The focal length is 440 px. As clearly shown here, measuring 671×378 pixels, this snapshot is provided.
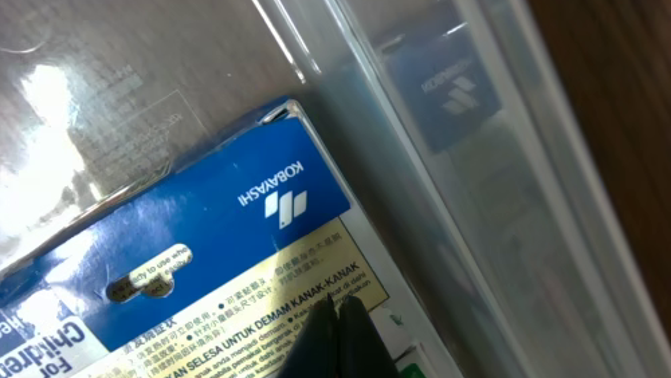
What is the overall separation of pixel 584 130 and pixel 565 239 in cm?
4.0

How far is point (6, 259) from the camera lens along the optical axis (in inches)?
5.03

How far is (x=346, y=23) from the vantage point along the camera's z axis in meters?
0.127

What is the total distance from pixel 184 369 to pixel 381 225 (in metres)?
0.071

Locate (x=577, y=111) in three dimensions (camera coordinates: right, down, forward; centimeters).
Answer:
(8.2, -2.6, 14.6)

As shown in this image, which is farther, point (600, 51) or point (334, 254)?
point (600, 51)

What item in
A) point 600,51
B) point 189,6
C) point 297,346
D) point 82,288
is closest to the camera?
point 297,346

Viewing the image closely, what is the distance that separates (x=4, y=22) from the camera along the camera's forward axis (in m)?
0.113

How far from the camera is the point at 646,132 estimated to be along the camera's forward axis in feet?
0.498

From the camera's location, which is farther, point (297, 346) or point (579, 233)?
point (579, 233)

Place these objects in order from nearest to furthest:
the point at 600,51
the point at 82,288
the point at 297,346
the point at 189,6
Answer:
1. the point at 297,346
2. the point at 82,288
3. the point at 189,6
4. the point at 600,51

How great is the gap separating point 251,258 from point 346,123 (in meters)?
0.054

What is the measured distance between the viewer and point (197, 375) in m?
0.107

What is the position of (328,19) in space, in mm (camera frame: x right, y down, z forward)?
(-2, -50, 126)

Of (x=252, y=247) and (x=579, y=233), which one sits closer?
(x=252, y=247)

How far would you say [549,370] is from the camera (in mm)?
171

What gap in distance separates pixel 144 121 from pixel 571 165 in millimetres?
140

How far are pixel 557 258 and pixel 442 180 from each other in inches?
2.20

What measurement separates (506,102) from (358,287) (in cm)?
8.0

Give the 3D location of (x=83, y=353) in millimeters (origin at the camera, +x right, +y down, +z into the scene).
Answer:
(-59, 38, 102)

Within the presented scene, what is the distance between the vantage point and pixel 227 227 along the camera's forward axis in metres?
0.099

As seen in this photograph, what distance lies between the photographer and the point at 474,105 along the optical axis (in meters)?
0.139

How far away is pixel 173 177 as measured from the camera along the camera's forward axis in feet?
0.313
